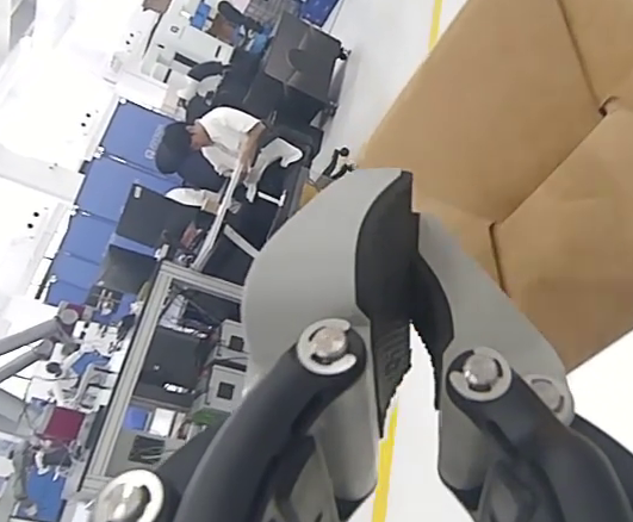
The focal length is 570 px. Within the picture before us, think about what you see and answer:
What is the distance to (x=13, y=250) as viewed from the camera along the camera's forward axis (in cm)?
768.7

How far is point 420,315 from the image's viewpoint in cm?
10.9

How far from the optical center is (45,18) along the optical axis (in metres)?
7.79

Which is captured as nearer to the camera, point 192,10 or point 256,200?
point 256,200

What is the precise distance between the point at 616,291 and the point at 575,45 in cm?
5.6

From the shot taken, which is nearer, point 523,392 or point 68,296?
point 523,392

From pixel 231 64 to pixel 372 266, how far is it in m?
4.89

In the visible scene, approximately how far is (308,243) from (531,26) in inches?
2.89

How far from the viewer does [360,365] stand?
0.08 meters

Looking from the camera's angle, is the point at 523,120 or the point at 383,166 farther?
the point at 383,166

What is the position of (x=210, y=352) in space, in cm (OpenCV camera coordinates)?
(-65.2, 56.5, 372.7)

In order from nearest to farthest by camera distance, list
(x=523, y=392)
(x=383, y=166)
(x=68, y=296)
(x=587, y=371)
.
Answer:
(x=523, y=392) < (x=383, y=166) < (x=587, y=371) < (x=68, y=296)

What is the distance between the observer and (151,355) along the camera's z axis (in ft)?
12.72

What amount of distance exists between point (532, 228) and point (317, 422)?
3.10 inches

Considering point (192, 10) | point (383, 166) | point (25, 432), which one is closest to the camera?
point (383, 166)

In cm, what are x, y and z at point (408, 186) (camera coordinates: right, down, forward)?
(1.8, -1.5, 11.1)

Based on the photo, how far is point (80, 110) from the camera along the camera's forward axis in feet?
25.71

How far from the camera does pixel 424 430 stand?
2024mm

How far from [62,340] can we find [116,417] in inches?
31.59

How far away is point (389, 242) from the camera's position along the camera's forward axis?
0.342 ft

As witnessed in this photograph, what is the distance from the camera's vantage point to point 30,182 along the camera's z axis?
286.04 inches

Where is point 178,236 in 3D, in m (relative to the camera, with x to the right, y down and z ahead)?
(-0.791, -0.145, 3.442)

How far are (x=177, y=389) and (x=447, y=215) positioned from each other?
3758 mm
